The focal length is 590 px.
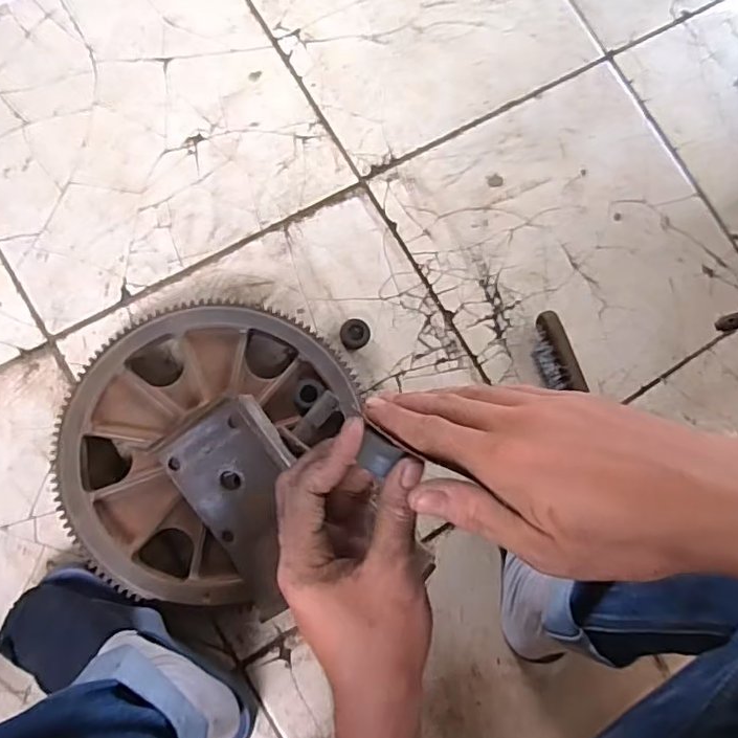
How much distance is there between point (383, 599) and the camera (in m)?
0.266

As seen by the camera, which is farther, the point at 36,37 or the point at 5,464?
the point at 36,37

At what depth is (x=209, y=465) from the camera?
1.879ft

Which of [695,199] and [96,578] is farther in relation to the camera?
[695,199]

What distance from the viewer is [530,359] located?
722mm

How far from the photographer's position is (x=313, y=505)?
0.278 metres

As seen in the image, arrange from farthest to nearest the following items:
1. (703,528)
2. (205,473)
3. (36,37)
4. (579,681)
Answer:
(36,37), (579,681), (205,473), (703,528)

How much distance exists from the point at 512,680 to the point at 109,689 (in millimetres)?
435

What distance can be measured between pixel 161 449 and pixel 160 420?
1.75 inches

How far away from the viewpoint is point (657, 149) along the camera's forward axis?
797 mm

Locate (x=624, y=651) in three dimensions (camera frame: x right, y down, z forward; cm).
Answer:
(21.6, 23.9, 48.2)

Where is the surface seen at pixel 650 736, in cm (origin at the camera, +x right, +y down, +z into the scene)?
(17.6, 23.0, 35.5)

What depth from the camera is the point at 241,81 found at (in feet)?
2.420

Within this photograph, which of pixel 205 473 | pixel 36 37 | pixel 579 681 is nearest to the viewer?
pixel 205 473

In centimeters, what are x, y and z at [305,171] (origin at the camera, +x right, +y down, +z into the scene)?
(-7.6, -24.0, 73.0)

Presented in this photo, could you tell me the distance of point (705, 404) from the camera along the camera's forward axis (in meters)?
0.749

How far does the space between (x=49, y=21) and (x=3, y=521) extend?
586 millimetres

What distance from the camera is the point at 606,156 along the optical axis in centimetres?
78.8

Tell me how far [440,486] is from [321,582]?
0.246 feet

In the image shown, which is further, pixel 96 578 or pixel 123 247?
pixel 123 247

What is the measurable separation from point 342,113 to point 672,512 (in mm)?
666

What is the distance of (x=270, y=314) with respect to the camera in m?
0.647

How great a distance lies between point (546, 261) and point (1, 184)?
65.4 centimetres
